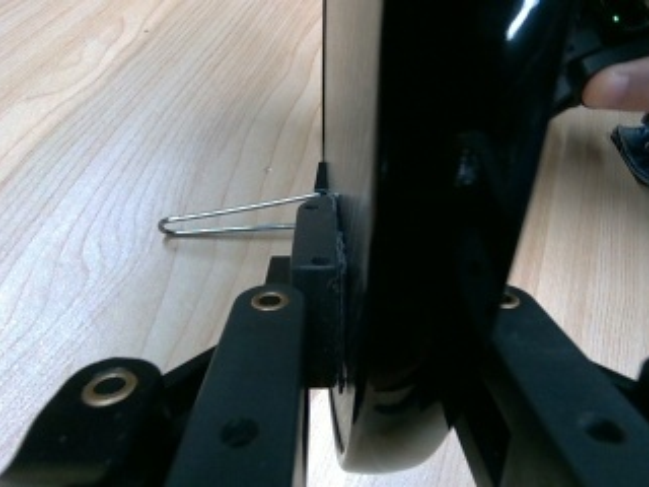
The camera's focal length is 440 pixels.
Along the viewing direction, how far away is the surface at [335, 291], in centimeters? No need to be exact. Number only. 8
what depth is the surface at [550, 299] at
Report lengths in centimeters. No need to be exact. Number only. 22
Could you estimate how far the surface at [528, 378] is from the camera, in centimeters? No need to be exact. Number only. 6
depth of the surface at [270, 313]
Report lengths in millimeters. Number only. 76
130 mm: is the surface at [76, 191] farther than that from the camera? yes
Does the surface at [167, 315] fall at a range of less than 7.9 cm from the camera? no
